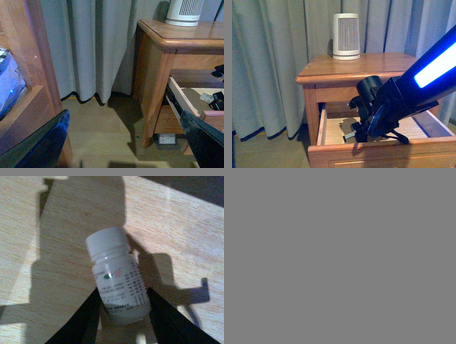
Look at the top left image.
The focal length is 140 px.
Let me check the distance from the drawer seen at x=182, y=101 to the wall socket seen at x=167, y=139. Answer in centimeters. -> Around 37.9 cm.
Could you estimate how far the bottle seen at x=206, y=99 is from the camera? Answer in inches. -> 15.6 in from the camera.
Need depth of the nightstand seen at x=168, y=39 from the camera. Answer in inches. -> 14.7 in or so.
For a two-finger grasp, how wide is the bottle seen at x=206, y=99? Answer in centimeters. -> That'd be about 2.5 cm.
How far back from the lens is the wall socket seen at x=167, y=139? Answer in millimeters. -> Roughly 650 mm from the viewpoint.
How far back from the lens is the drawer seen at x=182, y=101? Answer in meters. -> Its depth is about 0.345 m.
